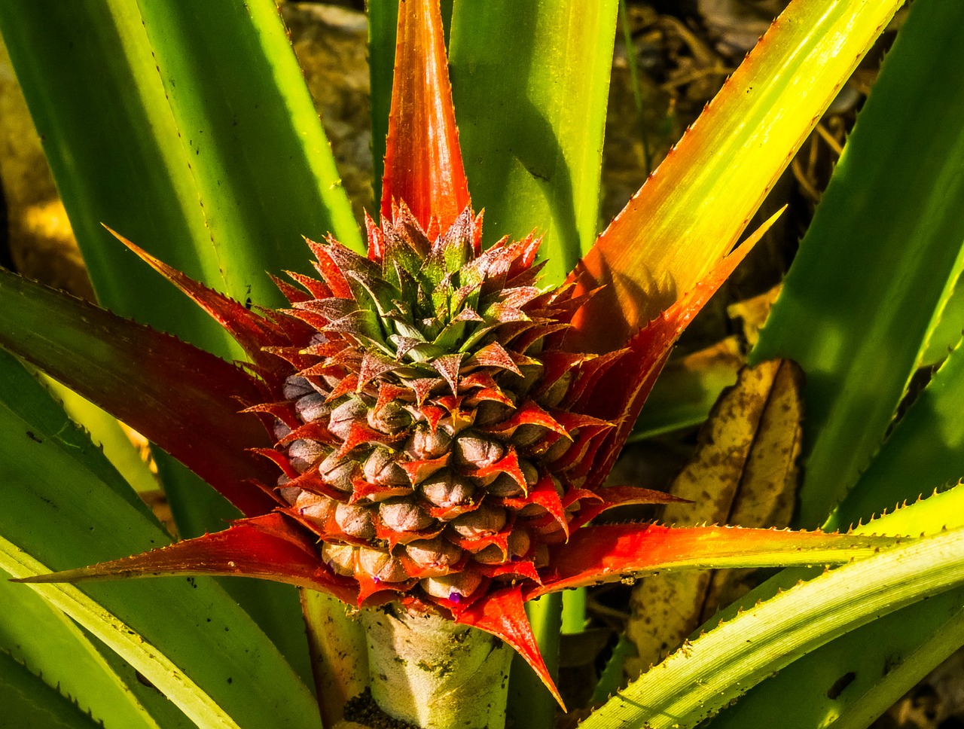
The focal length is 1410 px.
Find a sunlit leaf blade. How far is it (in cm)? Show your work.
Location: (690, 553)
Edges: (551, 559), (892, 538)
Size in the image = √((892 − 551)² + (559 − 538)²) = 342 px
Physical size ≈ 7.6 cm
Distance from the camera = focal length × physical size / size in the image = 1410 × 7.6 / 342 = 31.3 cm
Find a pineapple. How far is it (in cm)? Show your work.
Location: (434, 412)
Edges: (402, 203), (451, 602)
Size in the image = √((451 − 402)² + (602 − 203)²) = 402 px
Physical size ≈ 9.3 cm
Distance from the camera = focal length × physical size / size in the image = 1410 × 9.3 / 402 = 32.6 cm
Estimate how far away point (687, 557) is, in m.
0.307
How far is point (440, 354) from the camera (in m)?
0.317
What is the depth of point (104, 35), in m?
0.408
